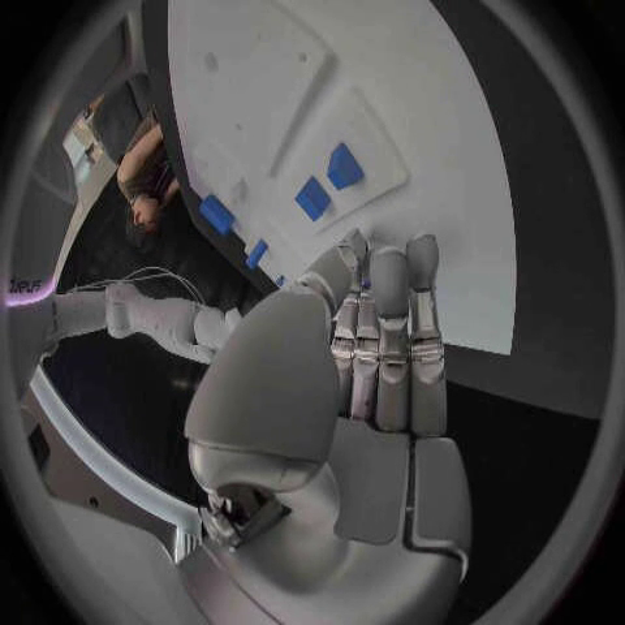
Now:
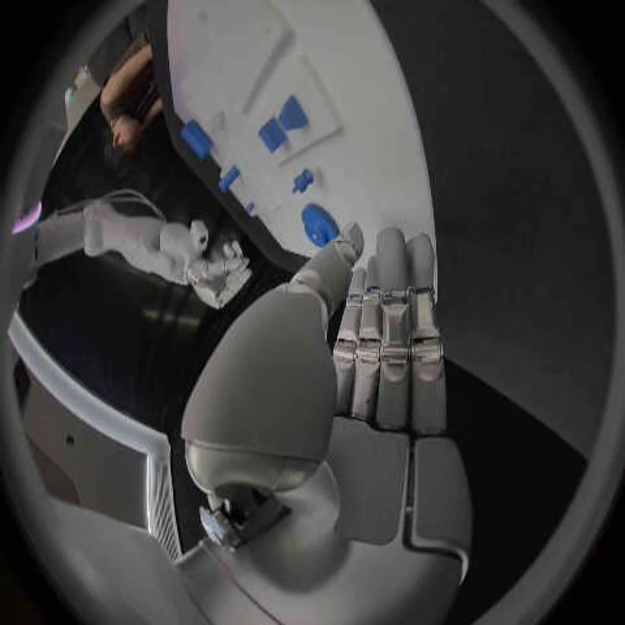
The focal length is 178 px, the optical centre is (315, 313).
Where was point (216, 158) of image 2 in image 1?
[239, 233]
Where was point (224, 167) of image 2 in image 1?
[249, 242]
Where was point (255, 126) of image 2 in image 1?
[288, 192]
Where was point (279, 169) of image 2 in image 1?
[317, 239]
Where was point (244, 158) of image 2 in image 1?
[273, 230]
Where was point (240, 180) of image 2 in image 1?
[268, 255]
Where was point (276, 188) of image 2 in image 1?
[313, 260]
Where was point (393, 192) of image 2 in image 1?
[471, 248]
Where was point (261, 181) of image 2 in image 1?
[293, 254]
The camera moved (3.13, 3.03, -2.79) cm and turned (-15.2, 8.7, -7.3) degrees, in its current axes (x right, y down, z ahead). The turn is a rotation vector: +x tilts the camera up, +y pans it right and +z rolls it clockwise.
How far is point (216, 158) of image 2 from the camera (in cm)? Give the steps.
Same point in image 1: (239, 233)
Lens distortion: too large to triangulate
Depth ≈ 26.4 cm
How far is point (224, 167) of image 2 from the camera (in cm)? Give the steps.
Same point in image 1: (249, 242)
Lens distortion: too large to triangulate
Depth ≈ 27.4 cm
